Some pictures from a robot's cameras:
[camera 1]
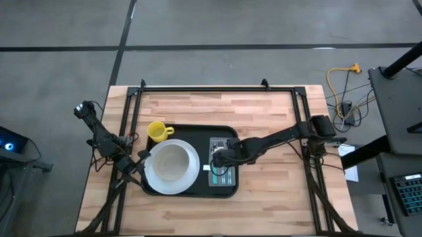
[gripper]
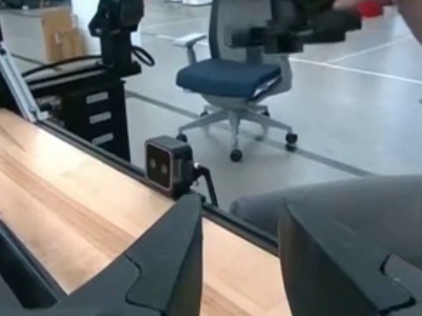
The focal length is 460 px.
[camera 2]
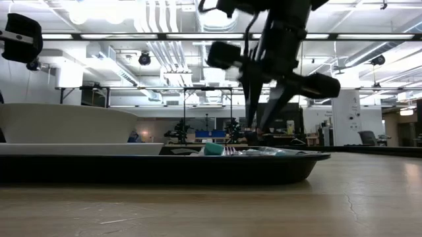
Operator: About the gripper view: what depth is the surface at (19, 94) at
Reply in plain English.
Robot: The picture puts the surface at (19, 94) at a depth of 26.8 in.
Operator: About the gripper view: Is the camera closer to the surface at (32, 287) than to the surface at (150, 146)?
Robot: yes
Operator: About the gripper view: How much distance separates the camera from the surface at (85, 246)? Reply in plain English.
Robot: The camera's distance to the surface at (85, 246) comes out to 15.1 in.
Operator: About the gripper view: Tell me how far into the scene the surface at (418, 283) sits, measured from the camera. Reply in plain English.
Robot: The surface at (418, 283) is at a depth of 2.6 in.
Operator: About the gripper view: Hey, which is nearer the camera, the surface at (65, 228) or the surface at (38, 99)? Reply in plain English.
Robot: The surface at (65, 228) and the surface at (38, 99) differ in depth, and the closer of them is the surface at (65, 228).
